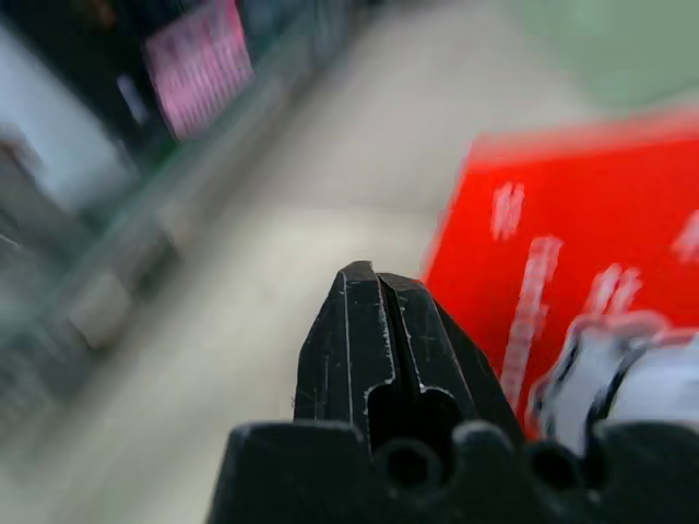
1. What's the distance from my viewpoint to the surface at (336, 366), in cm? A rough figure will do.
6 cm
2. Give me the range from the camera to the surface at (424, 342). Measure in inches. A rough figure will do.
3 in
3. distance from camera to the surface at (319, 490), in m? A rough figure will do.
0.05 m
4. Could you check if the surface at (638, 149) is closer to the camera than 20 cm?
yes
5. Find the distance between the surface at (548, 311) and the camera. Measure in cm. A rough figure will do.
14 cm
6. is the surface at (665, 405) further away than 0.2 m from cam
no
